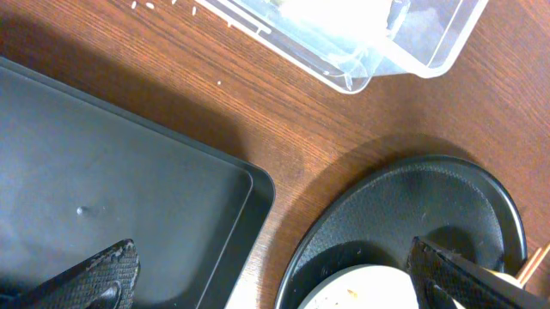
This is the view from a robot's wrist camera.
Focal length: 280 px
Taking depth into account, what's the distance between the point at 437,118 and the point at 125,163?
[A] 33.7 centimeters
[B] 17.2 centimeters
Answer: [A]
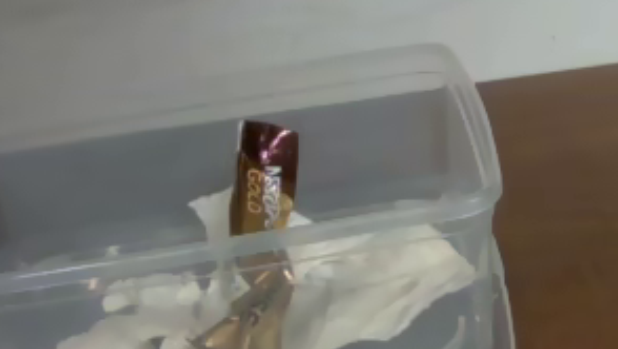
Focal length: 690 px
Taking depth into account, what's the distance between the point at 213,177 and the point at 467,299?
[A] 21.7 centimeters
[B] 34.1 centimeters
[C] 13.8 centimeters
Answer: [A]
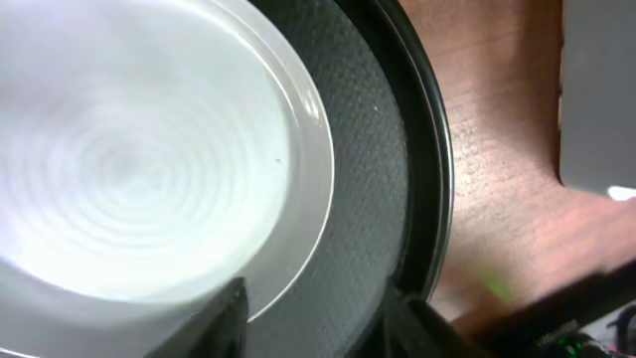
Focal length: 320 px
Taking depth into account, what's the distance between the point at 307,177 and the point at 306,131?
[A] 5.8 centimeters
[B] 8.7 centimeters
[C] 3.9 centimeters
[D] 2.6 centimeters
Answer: [D]
